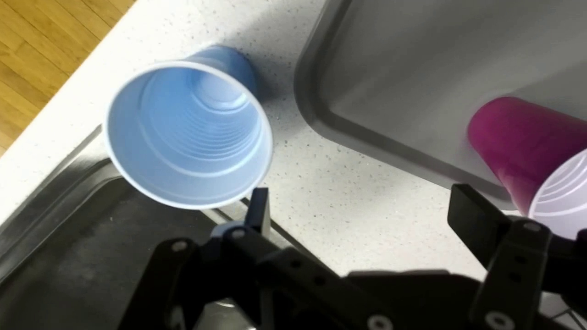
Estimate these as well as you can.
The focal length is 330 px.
Looking at this photo, what's the depth of the purple cup at (534, 156), in metres? Digits only.
=> 0.226
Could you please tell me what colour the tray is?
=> Grey.
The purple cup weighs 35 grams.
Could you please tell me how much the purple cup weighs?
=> The purple cup weighs 35 grams.
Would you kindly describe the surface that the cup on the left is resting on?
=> It is on a white speckled countertop beside a metal sink.
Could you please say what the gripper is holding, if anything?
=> The gripper's jaws are open and it doesn't appear to be holding anything.
Tell me how much more distant the spot at pixel (2, 50) is than the spot at pixel (465, 206). (Unit: metres) Digits only.
=> 0.936
